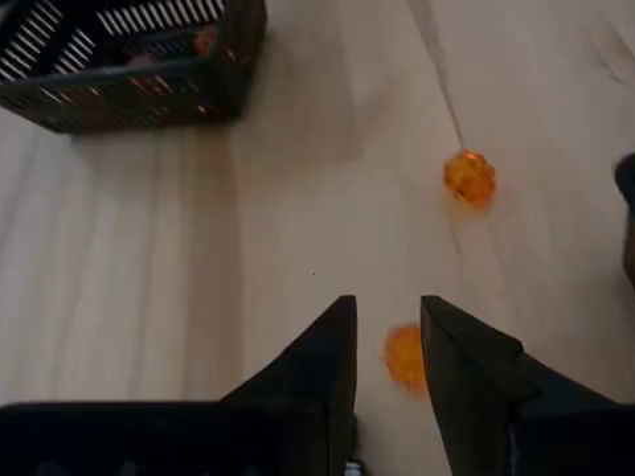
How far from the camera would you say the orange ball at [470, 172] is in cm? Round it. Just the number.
18

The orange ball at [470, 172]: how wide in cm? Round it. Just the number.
2

